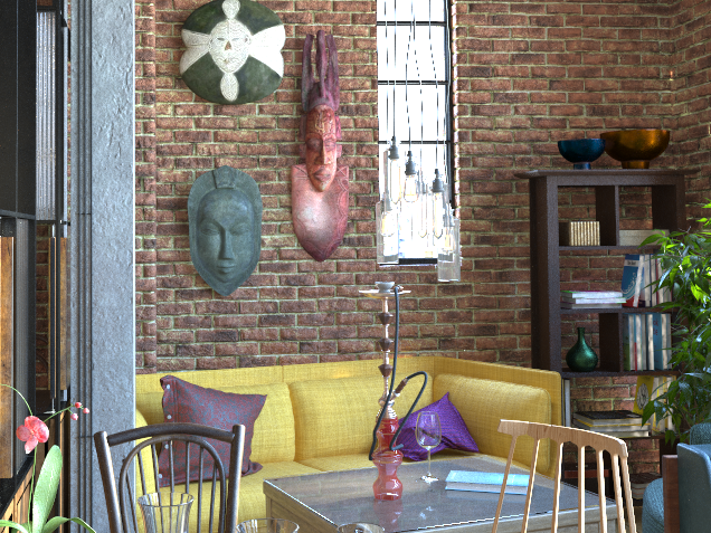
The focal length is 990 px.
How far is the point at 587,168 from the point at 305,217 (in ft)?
4.51

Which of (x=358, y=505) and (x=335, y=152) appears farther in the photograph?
(x=335, y=152)

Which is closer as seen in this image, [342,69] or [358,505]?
[358,505]

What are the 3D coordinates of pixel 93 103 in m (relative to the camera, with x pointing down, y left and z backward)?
(-0.55, 0.88, -3.22)

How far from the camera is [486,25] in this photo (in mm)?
5053

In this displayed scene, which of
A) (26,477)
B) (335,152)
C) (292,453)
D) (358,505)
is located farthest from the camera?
(335,152)

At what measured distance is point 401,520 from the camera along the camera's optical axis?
307 cm

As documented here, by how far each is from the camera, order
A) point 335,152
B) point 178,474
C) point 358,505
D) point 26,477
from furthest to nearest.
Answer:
1. point 335,152
2. point 178,474
3. point 358,505
4. point 26,477

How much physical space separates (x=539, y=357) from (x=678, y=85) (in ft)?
5.17

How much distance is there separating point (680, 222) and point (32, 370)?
3460mm

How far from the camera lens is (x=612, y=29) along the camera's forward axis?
17.0 feet

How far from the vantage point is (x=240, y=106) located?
4.82 metres

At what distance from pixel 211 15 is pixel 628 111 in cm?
221

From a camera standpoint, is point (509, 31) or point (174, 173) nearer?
point (174, 173)

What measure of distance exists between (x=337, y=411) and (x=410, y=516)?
148cm

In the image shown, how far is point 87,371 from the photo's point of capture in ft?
10.6

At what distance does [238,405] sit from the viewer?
416 centimetres

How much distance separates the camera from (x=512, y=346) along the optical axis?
16.8ft

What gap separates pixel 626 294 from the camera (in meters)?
5.01

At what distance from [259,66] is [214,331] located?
4.31 feet

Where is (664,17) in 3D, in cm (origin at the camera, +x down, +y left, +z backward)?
(-131, -162, -525)

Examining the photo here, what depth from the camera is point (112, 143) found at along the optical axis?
323 cm

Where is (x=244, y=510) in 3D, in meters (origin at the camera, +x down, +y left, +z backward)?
(0.92, 0.42, -3.79)
